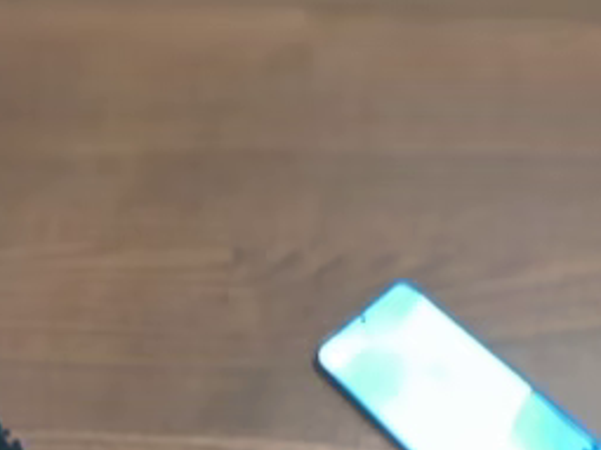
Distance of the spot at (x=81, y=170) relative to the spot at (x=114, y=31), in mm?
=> Roughly 155 millimeters in a straight line.
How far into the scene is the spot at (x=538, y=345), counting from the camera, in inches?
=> 17.3 inches from the camera.
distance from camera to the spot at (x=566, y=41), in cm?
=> Estimated at 60.8 centimeters.
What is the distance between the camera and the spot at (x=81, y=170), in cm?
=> Roughly 54.8 centimeters.
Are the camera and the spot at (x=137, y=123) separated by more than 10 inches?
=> Yes
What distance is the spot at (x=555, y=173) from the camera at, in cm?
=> 52.1 centimeters from the camera.
